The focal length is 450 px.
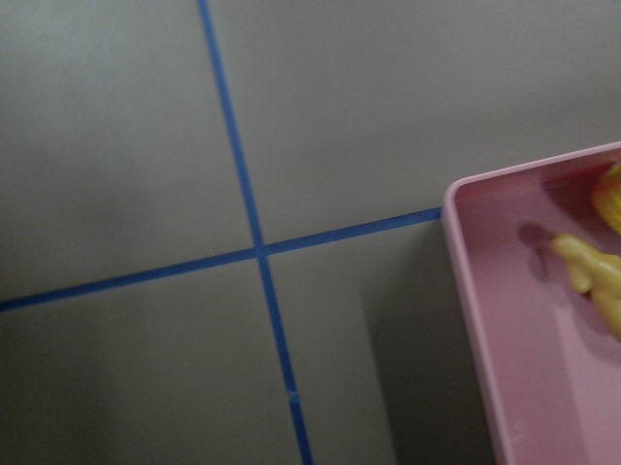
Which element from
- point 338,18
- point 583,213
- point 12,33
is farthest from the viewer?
point 12,33

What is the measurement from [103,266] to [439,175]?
0.324m

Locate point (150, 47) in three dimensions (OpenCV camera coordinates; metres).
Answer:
(-0.151, -0.177, 0.426)

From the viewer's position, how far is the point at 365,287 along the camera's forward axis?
0.400 meters

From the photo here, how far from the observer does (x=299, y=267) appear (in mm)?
408

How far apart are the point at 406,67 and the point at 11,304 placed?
0.443 meters

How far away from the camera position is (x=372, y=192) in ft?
1.304

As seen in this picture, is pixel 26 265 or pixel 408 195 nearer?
pixel 408 195

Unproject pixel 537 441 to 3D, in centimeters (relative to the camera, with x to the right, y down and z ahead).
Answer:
(18.9, 17.3, 37.6)

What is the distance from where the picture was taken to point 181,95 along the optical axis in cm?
42.2

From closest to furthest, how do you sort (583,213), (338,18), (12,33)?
(583,213), (338,18), (12,33)

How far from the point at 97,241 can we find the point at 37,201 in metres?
0.075

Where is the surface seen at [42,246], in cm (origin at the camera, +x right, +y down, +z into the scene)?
(-26.5, 1.1, 44.4)

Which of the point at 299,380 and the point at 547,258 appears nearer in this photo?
the point at 547,258

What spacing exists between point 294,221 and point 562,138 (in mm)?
236

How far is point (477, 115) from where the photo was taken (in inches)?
15.10

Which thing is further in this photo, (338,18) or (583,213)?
(338,18)

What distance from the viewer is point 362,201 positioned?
0.399 m

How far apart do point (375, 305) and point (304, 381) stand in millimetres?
95

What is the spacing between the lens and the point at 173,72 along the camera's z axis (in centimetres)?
42.3

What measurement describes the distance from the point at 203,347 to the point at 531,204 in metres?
0.316

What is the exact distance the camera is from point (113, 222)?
1.421 feet

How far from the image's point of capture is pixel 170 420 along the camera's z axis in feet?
1.403
